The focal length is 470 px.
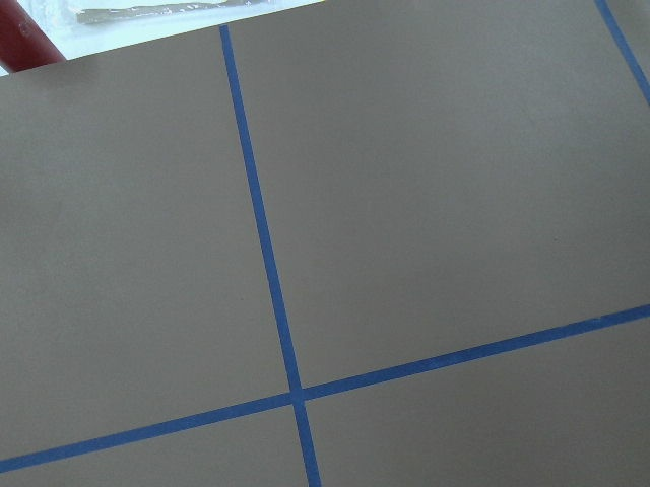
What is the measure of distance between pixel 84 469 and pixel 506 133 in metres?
0.487

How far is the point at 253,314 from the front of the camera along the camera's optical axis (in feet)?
1.394

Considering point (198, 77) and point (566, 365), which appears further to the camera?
point (198, 77)

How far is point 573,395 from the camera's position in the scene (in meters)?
0.391

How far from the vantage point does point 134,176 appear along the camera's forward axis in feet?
1.547

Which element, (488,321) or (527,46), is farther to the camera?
(527,46)

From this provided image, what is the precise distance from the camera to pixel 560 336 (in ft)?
1.329

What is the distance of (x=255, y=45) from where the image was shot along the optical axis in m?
0.510

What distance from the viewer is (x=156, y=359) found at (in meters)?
0.418

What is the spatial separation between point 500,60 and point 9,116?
52.0cm

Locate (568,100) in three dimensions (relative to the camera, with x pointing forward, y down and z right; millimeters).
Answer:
(471, -145, 242)

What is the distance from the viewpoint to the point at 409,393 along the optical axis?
1.307 feet

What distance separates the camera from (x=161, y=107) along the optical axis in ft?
1.619

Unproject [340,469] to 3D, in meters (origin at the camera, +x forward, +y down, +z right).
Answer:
(0.384, 0.182, 0.012)

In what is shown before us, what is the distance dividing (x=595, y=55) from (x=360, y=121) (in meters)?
0.254

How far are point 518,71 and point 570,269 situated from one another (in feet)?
0.690

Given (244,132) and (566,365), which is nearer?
(566,365)

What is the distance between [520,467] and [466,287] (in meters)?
0.150

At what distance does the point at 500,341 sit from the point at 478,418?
6.7 centimetres

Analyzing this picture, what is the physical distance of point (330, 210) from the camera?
1.476 ft

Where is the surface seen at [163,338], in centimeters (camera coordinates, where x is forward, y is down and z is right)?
(42.3, 8.3, -14.5)
